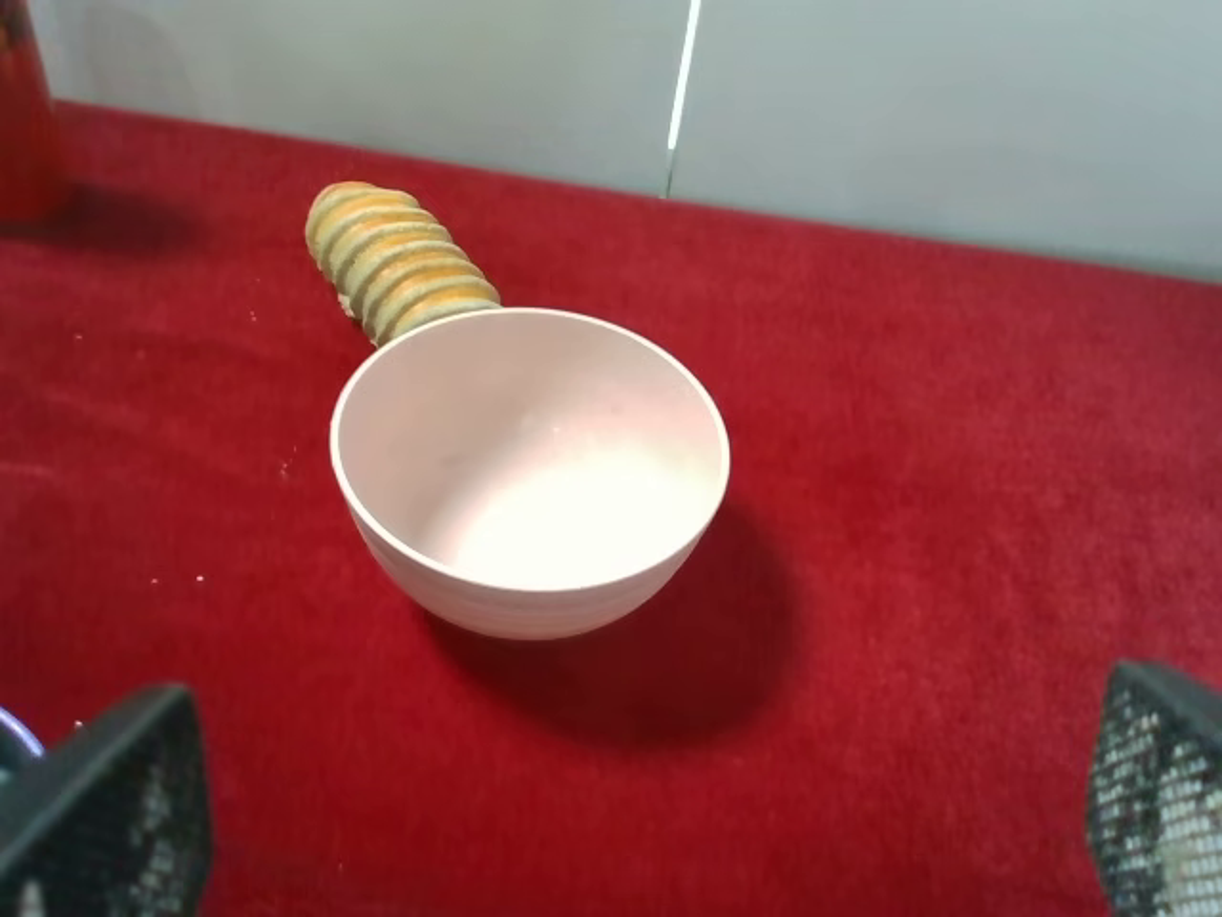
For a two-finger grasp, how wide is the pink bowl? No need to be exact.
approx. 0.14 m

